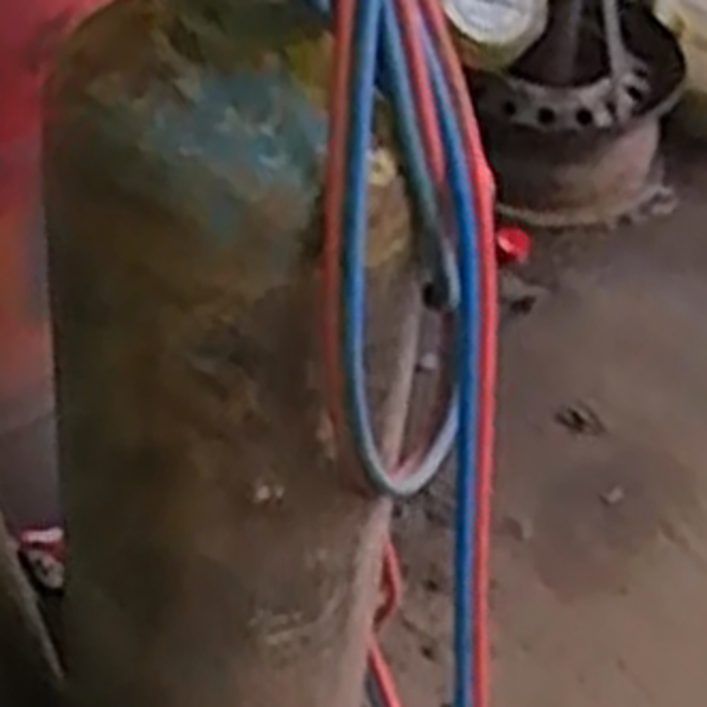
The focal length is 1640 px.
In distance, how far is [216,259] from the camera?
0.968 meters

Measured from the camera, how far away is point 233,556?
1140 mm

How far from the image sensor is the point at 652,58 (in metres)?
2.283

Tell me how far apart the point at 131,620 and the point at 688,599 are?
0.867 m

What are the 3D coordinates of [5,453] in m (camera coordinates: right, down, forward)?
(-0.316, 0.091, 1.473)

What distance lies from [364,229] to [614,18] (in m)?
1.371

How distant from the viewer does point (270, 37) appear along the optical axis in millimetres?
964

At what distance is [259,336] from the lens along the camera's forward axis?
100.9cm

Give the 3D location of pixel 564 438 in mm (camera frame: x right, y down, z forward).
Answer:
(261, 106, 2033)

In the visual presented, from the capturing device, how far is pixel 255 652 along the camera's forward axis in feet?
3.975

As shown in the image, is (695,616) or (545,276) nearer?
(695,616)

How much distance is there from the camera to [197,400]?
106.1cm

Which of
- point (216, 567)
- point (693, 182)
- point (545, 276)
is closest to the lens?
point (216, 567)

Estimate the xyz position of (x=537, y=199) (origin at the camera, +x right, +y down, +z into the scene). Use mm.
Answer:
(255, -213, 2307)

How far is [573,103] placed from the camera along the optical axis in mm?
2233

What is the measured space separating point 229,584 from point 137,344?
0.209 m

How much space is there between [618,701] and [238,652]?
2.178ft

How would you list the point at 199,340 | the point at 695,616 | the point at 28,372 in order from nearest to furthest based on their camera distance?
1. the point at 199,340
2. the point at 28,372
3. the point at 695,616

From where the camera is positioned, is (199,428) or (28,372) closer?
(199,428)

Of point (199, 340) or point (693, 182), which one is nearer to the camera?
point (199, 340)

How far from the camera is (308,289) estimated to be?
3.223 ft

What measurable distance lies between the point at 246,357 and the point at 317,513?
149 millimetres

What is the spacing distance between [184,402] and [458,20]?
299 mm
